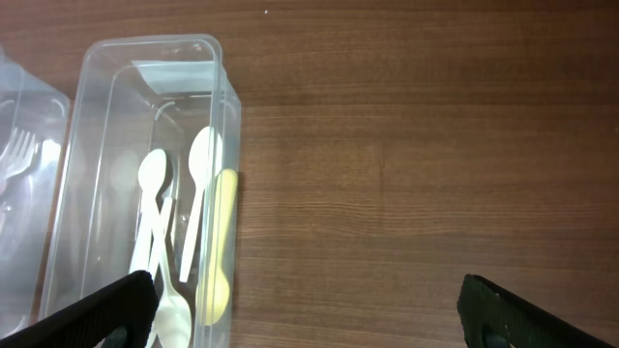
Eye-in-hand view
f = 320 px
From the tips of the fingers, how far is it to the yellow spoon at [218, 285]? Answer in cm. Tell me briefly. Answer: The yellow spoon at [218, 285] is 25.0 centimetres away.
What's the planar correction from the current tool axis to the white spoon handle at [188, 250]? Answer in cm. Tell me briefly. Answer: Go 12.9 centimetres to the left and 14.5 centimetres down.
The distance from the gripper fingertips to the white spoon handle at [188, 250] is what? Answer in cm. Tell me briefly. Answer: Distance is 27.9 centimetres.
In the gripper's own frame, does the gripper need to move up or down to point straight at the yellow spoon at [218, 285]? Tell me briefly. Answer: It's down.
